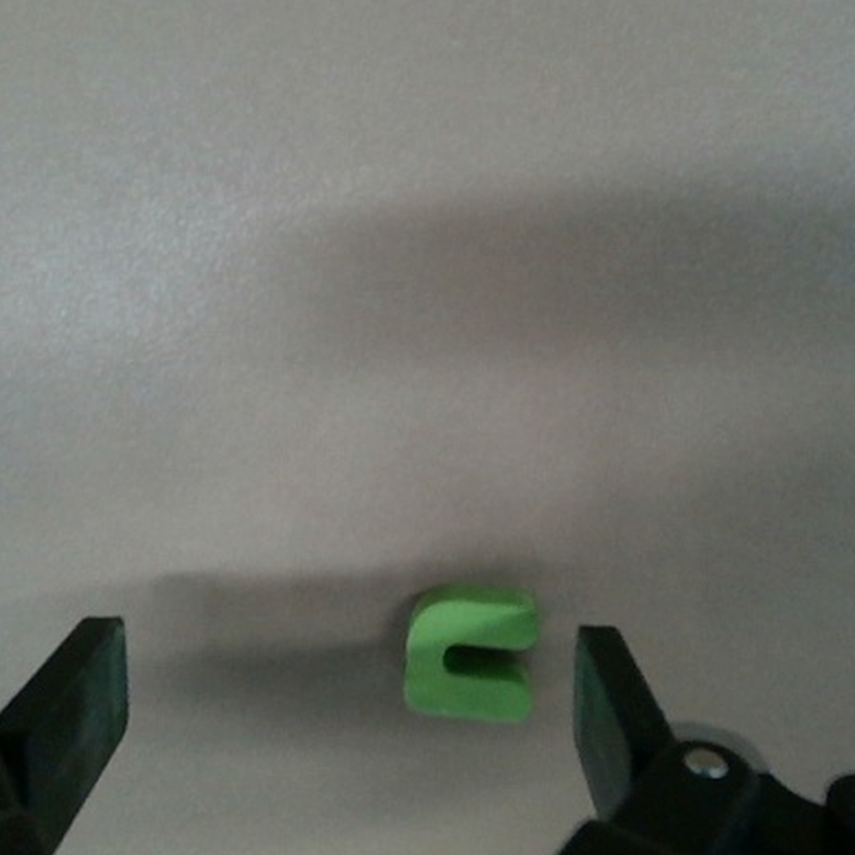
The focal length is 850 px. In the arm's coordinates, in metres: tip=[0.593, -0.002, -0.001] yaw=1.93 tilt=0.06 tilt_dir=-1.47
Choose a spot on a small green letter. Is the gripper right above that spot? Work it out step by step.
Small green letter: pixel (472, 656)
Where the gripper would land: (353, 662)
Offset right in the image ≈ 0.024 m
Offset up in the image ≈ 0.003 m
Image right, in the arm's axes = (cos(yaw), sin(yaw)) = (cos(1.93), sin(1.93)) = (-0.352, 0.936)
Image up, in the arm's axes = (-sin(yaw), cos(yaw)) = (-0.936, -0.352)
Move = offset right · image right + offset up · image up = 0.024 · (-0.352, 0.936) + 0.003 · (-0.936, -0.352) = (-0.011, 0.021) m
Target = tip + move = (0.593, -0.002) + (-0.011, 0.021) = (0.582, 0.019) m
Distance to move = √((-0.011)² + 0.021²) = 0.024 m
Lined up (within 0.02 m)? 0.024 ≥ 0.02, so no
